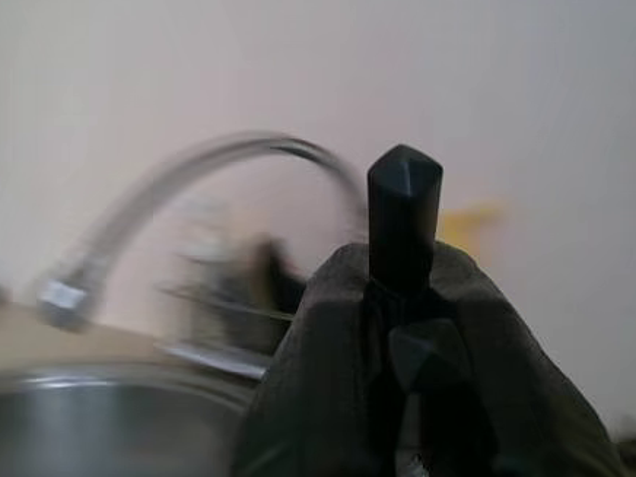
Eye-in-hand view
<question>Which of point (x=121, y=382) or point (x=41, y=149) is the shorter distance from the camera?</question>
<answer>That would be point (x=121, y=382).</answer>
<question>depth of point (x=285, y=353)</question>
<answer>I'd estimate 7.2 centimetres.</answer>
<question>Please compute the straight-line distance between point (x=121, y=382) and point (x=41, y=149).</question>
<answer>41.1 centimetres or so.</answer>
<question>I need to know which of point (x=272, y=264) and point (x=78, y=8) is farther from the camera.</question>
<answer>Point (x=78, y=8), it's more distant.</answer>
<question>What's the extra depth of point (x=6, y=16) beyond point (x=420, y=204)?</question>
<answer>About 81.3 centimetres further away.</answer>
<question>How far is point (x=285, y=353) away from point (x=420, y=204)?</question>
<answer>2.4 centimetres or so.</answer>
